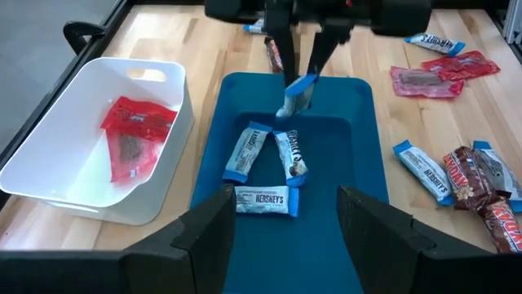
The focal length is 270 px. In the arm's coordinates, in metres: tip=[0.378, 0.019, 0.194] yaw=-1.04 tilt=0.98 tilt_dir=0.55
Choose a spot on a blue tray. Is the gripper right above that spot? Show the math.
Blue tray: pixel (289, 256)
Where the gripper would land: (280, 282)
Error right in the picture ≈ 0.010 m
Error up in the picture ≈ 0.024 m
Picture right, in the arm's axes = (cos(yaw), sin(yaw)) = (cos(-1.04), sin(-1.04)) = (0.506, -0.862)
Picture up, in the arm's axes = (-sin(yaw), cos(yaw)) = (0.862, 0.506)
Move = error right · picture right + error up · picture up = 0.010 · (0.506, -0.862) + 0.024 · (0.862, 0.506) = (0.026, 0.004) m
New position = tip + move = (0.378, 0.019) + (0.026, 0.004) = (0.404, 0.023) m
Length of the move = √(0.026² + 0.004²) = 0.026 m
Lined up (within 0.02 m)? 0.026 ≥ 0.02, so no
